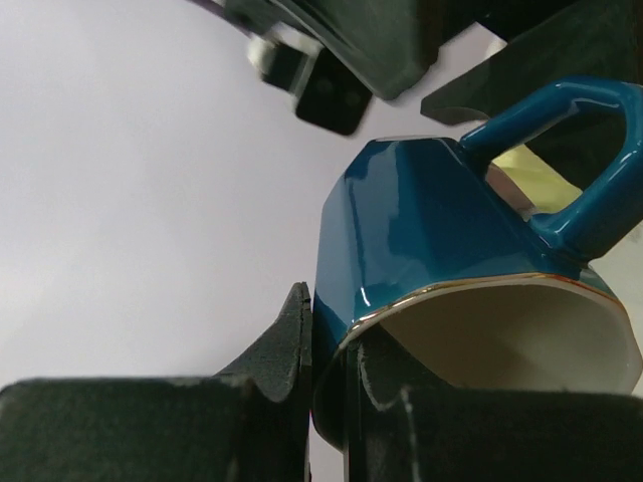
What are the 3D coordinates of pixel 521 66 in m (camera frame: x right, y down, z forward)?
(0.079, -0.069, 0.169)

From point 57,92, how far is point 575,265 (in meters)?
0.684

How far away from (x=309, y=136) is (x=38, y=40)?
0.390m

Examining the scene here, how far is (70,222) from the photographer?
61.0cm

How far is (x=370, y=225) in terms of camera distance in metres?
0.118

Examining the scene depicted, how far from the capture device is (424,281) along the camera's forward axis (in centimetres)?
9.1

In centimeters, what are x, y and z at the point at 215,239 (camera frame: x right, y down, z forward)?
(-14.5, -0.2, 60.1)

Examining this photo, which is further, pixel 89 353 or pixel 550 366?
pixel 89 353

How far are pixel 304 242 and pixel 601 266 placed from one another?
1.137 feet

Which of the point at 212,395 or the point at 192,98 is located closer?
the point at 212,395

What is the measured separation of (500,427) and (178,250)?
2.004 ft

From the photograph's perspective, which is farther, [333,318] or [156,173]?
[156,173]

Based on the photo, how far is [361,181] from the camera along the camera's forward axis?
0.142m

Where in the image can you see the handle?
(605, 161)

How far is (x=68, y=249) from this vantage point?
61.2 cm

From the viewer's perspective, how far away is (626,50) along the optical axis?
5.31 inches

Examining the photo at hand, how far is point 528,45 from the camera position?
16.9 centimetres

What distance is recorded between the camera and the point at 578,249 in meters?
0.096
